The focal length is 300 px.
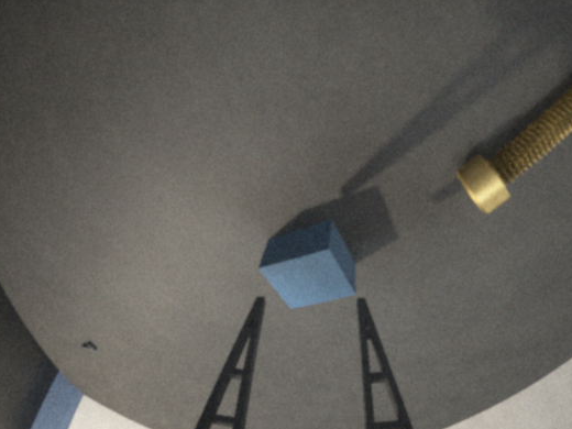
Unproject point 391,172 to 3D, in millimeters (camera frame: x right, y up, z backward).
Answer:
(49, 20, -132)

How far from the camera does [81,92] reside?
5.38 inches

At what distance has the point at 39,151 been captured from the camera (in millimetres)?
169

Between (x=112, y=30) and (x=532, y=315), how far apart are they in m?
0.34

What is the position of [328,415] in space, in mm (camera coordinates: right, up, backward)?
(47, -272, -341)

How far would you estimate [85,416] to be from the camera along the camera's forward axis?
741 mm

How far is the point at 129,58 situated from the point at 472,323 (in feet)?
0.92

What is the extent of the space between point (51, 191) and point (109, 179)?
78mm

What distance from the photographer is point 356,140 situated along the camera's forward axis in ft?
0.42

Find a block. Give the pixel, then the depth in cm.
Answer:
[309,265], 14.3 cm

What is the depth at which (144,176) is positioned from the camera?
0.527 feet

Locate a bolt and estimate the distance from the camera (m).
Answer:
(540, 134), 0.089 m

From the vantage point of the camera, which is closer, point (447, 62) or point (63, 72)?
point (447, 62)

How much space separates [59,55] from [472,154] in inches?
9.11

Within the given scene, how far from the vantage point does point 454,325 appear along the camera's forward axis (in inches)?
7.53

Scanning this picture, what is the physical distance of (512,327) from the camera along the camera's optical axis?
187 mm

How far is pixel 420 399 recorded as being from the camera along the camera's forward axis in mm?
284
